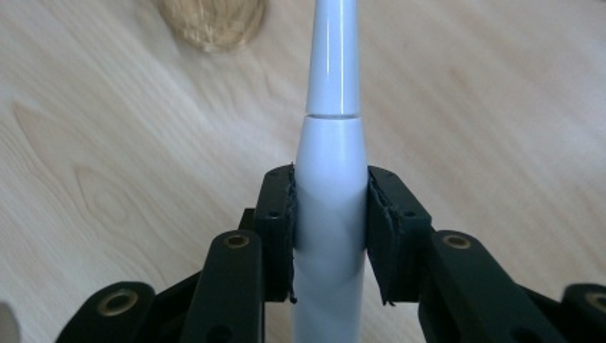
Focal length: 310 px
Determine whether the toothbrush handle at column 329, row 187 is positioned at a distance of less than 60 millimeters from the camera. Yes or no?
no
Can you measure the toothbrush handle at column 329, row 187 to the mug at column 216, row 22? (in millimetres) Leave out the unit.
141
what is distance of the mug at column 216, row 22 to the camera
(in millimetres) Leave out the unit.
179
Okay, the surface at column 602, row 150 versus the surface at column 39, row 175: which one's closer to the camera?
surface at column 39, row 175
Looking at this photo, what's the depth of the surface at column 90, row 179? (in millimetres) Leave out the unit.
187
